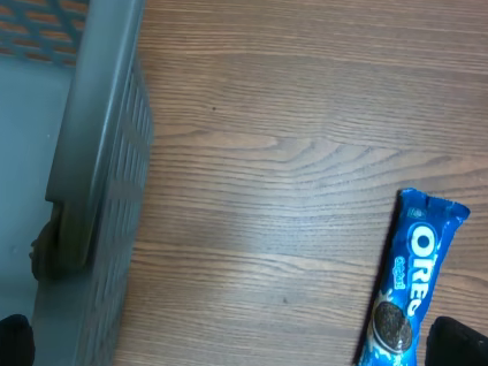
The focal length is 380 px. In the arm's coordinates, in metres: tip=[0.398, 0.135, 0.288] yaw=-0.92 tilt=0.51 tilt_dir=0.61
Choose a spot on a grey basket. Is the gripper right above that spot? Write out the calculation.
Grey basket: pixel (5, 113)
Spot straight below the gripper: (218, 251)
Error right in the picture ≈ -0.225 m
Error up in the picture ≈ 0.142 m
Picture right, in the arm's axes = (cos(yaw), sin(yaw)) = (cos(-0.92), sin(-0.92)) = (0.606, -0.796)
Picture up, in the arm's axes = (-sin(yaw), cos(yaw)) = (0.796, 0.606)
Move = error right · picture right + error up · picture up = -0.225 · (0.606, -0.796) + 0.142 · (0.796, 0.606) = (-0.023, 0.265) m
Goal = tip + move = (0.398, 0.135) + (-0.023, 0.265) = (0.375, 0.400) m
Distance to move = √((-0.023)² + 0.265²) = 0.266 m
Lined up (within 0.02 m)? 0.266 ≥ 0.02, so no
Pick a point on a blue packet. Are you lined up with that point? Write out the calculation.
Blue packet: pixel (432, 219)
Spot straight below the gripper: (218, 251)
Error right in the picture ≈ 0.209 m
Error up in the picture ≈ 0.035 m
Picture right, in the arm's axes = (cos(yaw), sin(yaw)) = (cos(-0.92), sin(-0.92)) = (0.606, -0.796)
Picture up, in the arm's axes = (-sin(yaw), cos(yaw)) = (0.796, 0.606)
Move = error right · picture right + error up · picture up = 0.209 · (0.606, -0.796) + 0.035 · (0.796, 0.606) = (0.155, -0.145) m
Goal = tip + move = (0.398, 0.135) + (0.155, -0.145) = (0.553, -0.010) m
Distance to move = √(0.155² + (-0.145)²) = 0.212 m
Lined up (within 0.02 m)? 0.212 ≥ 0.02, so no
